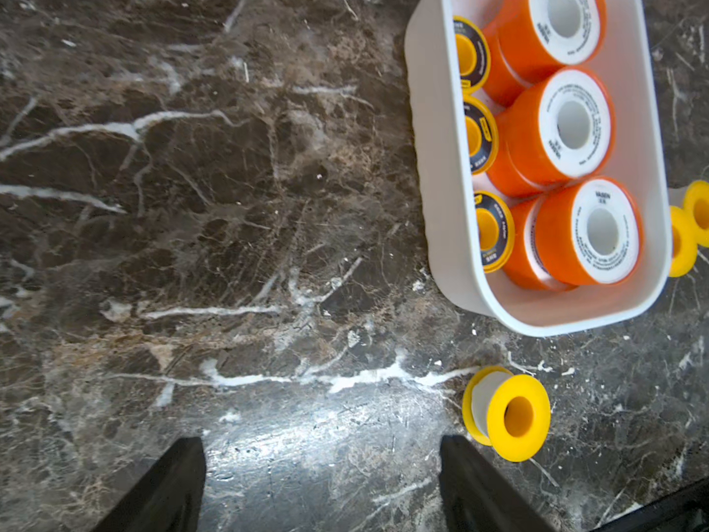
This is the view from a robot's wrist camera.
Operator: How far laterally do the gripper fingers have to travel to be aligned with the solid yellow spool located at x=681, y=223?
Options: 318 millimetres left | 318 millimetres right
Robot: 318 millimetres right
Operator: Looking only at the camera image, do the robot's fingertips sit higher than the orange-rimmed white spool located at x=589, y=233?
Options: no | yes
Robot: no
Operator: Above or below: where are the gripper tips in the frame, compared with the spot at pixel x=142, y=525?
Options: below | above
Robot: above
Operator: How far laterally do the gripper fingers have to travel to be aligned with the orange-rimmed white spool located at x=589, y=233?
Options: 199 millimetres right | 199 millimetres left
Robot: 199 millimetres right
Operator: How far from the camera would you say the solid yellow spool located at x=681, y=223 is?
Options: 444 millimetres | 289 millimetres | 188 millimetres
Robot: 289 millimetres
